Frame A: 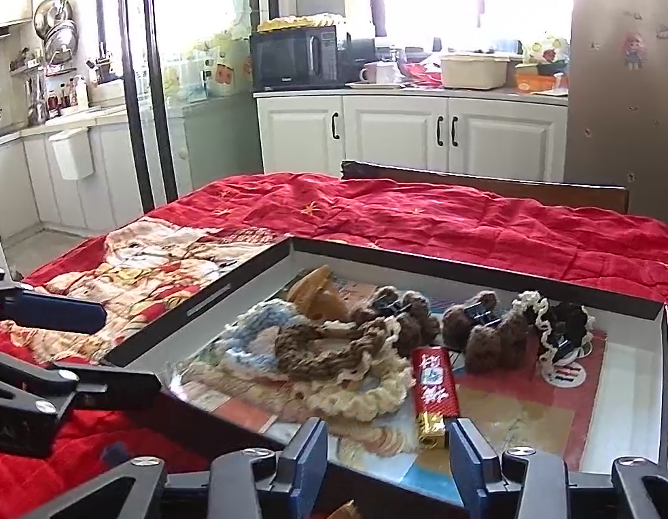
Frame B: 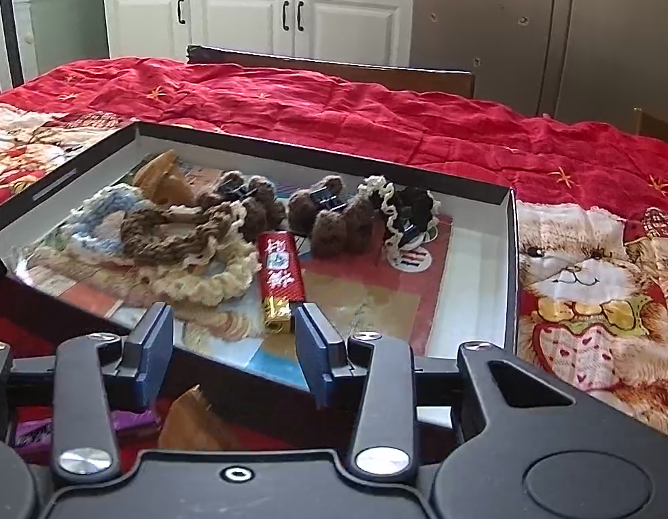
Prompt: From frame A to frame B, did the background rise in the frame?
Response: yes

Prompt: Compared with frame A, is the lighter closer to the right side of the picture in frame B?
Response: no

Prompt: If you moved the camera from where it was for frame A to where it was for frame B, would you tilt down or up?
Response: down

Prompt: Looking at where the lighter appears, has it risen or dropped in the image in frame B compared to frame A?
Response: risen

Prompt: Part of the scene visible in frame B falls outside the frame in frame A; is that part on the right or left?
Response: right

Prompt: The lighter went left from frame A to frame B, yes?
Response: yes

